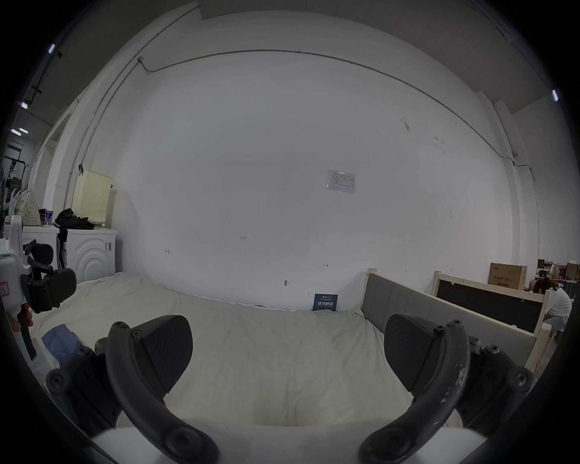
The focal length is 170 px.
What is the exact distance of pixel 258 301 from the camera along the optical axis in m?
1.179

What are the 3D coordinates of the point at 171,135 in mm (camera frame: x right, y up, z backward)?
(-1101, 903, -1175)

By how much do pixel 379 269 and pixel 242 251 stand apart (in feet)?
3.512

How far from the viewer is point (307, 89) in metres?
1.254

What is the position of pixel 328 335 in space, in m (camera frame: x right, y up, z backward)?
(0.199, -0.538, -0.783)

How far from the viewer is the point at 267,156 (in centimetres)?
121.7

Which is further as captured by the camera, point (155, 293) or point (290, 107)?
point (290, 107)

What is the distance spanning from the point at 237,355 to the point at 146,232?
51.49 inches

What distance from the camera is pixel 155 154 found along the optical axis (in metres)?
1.167

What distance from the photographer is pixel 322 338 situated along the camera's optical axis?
75.2cm

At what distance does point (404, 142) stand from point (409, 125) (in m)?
0.307

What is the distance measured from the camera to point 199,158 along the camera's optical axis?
1188mm

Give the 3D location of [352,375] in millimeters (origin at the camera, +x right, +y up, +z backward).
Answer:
(229, -529, -464)

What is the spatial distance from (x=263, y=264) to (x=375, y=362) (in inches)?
36.31

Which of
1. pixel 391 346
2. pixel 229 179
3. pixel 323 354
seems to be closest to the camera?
pixel 391 346

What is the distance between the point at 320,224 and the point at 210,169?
0.951 meters

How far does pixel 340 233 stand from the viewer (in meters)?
1.231

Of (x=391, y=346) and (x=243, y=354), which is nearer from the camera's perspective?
(x=391, y=346)

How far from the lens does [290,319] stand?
3.174ft

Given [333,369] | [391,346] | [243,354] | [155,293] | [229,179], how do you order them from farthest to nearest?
[229,179] > [155,293] > [243,354] > [333,369] > [391,346]

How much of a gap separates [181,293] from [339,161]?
155.4 cm

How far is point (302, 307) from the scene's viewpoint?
1.194 metres

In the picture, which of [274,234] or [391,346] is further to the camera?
[274,234]
